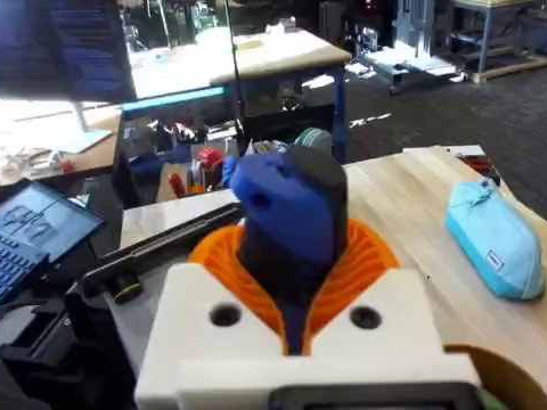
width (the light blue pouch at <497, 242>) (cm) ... 10.6
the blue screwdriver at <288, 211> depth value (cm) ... 13.9
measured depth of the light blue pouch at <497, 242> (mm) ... 625
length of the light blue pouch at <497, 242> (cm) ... 23.1
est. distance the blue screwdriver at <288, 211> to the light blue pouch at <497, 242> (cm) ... 58.6
